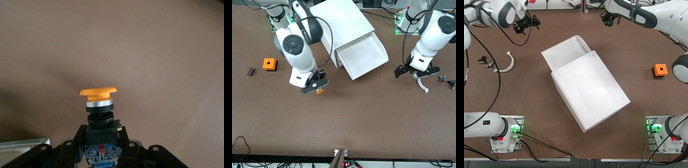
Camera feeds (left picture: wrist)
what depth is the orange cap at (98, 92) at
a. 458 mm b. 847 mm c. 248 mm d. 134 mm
d

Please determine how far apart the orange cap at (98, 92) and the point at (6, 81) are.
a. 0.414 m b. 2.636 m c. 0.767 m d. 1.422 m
a

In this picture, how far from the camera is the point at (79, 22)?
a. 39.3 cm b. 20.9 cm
a

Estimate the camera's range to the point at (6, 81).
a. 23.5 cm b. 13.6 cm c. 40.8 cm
c

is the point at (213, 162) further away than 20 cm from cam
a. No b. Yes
b

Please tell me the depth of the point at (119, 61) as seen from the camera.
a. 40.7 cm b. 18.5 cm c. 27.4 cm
a

